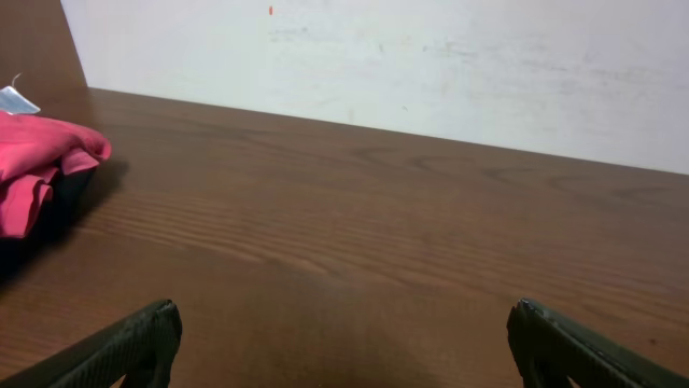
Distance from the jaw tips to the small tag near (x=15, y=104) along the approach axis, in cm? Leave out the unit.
27.9

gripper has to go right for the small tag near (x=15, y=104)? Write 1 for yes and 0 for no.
0

